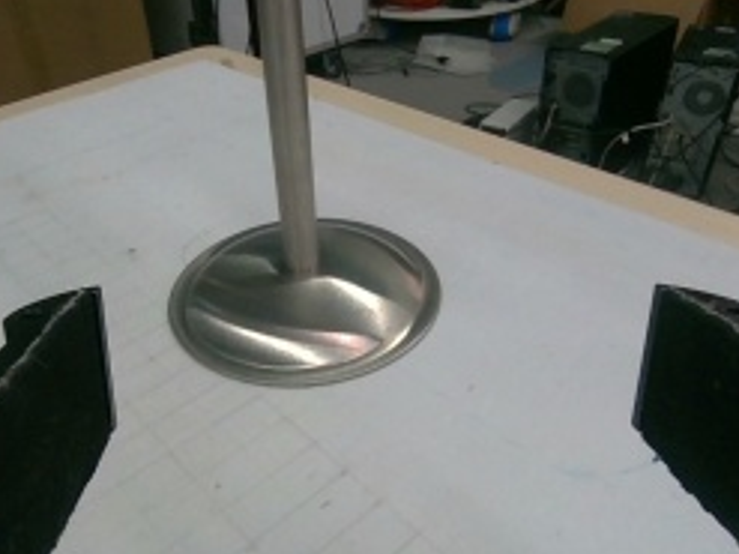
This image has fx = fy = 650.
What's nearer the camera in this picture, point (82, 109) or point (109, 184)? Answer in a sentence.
Between point (82, 109) and point (109, 184), the one that comes first in depth is point (109, 184).
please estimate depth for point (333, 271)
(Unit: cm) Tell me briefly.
By my estimate, point (333, 271) is 36.2 centimetres from the camera.
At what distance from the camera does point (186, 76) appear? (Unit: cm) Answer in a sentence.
Relative to the camera, point (186, 76) sits at a depth of 66.8 centimetres.
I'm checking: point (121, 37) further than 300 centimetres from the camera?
no
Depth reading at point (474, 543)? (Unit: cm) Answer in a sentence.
Relative to the camera, point (474, 543) sits at a depth of 23.6 centimetres.
